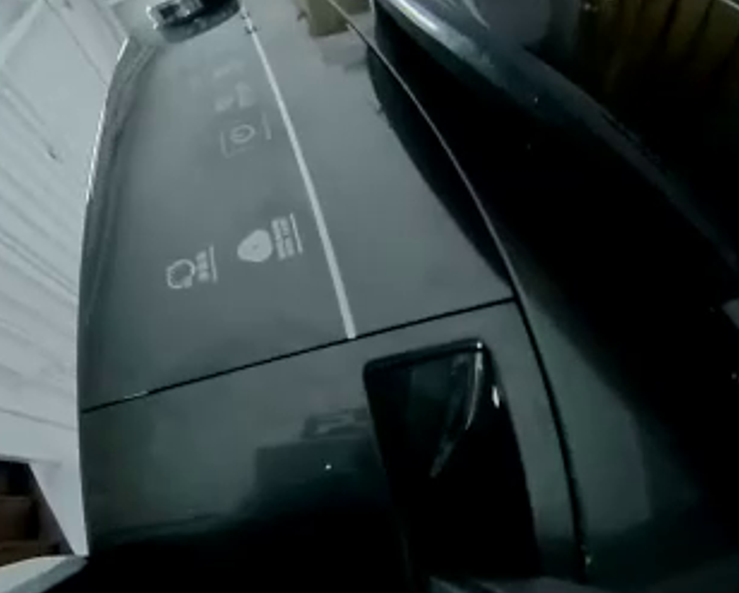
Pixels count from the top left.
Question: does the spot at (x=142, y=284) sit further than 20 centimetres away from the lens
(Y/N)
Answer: N.

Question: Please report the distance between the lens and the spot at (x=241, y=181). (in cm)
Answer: 11.8 centimetres.

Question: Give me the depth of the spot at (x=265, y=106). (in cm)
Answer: 13.4 centimetres.

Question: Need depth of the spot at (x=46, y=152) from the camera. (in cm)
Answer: 232.9 centimetres.

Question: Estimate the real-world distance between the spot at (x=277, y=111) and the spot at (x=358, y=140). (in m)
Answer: 0.034 metres.

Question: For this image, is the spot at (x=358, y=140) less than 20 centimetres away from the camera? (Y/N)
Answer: Y.

